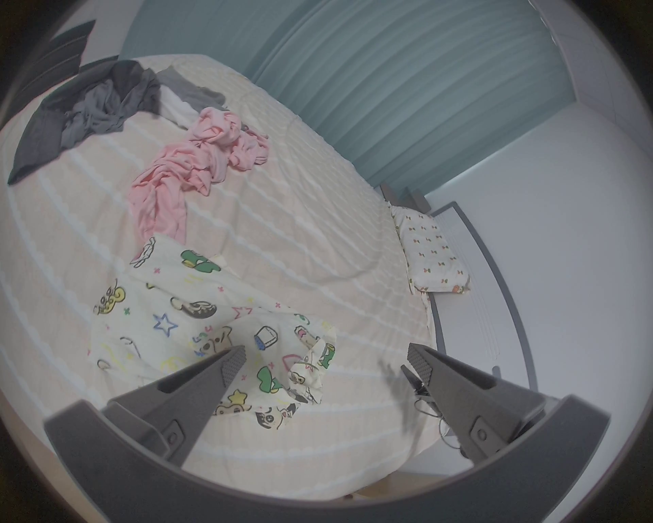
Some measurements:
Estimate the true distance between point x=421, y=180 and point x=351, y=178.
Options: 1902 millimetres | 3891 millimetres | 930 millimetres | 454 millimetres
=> 930 millimetres
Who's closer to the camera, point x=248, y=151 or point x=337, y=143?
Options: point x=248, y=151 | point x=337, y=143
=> point x=248, y=151
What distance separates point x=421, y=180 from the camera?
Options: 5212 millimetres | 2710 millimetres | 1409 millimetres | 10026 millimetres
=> 1409 millimetres
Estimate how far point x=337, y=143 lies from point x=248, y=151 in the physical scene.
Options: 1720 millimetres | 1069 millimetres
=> 1069 millimetres
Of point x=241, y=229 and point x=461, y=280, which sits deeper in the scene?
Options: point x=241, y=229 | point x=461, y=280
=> point x=461, y=280
